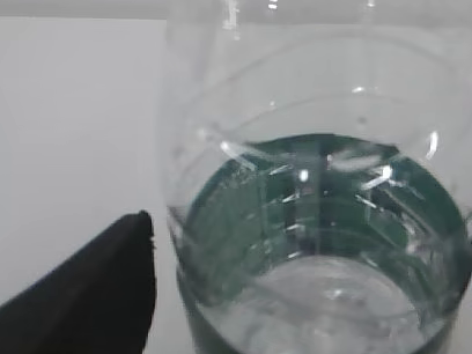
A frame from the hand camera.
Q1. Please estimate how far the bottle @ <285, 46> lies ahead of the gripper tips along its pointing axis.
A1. Approximately 22 cm

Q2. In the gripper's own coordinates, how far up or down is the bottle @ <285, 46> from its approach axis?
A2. Down 3 cm

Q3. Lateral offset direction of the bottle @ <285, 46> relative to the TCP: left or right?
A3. Left

